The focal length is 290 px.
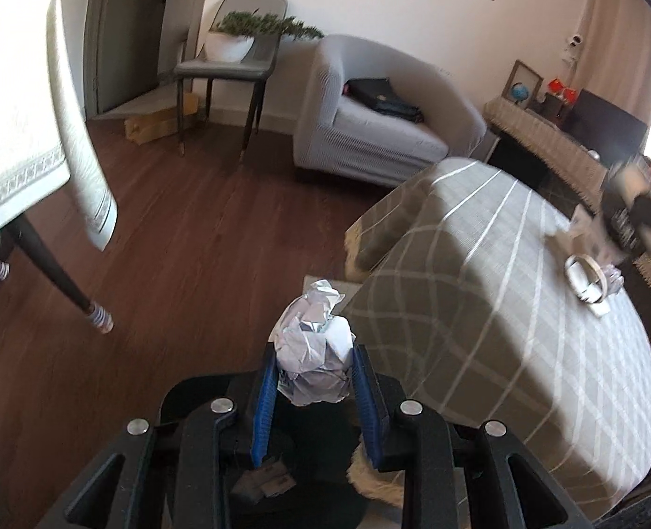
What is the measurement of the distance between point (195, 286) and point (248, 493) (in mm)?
521

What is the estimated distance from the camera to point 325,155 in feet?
3.380

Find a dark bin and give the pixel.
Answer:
(313, 498)

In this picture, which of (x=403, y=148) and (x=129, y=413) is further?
(x=403, y=148)

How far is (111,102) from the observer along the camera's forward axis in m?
1.430

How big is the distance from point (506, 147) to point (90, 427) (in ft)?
6.589

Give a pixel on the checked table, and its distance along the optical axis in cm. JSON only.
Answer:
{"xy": [505, 320], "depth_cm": 14.6}

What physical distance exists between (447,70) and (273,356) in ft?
5.796

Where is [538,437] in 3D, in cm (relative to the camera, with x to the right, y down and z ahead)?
(12.5, 9.7, 10.9)

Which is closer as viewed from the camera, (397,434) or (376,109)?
(397,434)

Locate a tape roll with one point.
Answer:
[587,278]

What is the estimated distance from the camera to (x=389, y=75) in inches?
47.71

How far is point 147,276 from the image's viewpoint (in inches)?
26.71

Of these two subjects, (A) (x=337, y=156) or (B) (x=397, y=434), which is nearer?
(B) (x=397, y=434)

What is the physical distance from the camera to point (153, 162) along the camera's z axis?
1.056 metres

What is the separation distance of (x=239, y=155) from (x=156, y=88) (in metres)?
1.629

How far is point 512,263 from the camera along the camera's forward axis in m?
0.197

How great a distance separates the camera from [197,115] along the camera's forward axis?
1.348 metres

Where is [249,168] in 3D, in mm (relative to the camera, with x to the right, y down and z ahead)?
(-323, -416, 1165)

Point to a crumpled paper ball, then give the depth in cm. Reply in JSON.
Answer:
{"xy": [315, 348], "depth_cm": 10.3}

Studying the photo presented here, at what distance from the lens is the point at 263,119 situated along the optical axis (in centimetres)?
145.5
